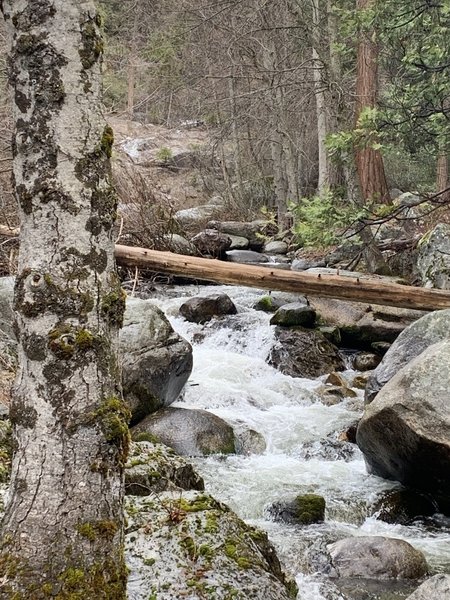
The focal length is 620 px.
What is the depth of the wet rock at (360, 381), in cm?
935.9
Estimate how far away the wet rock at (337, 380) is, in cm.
938.3
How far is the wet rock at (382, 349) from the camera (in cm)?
1031.2
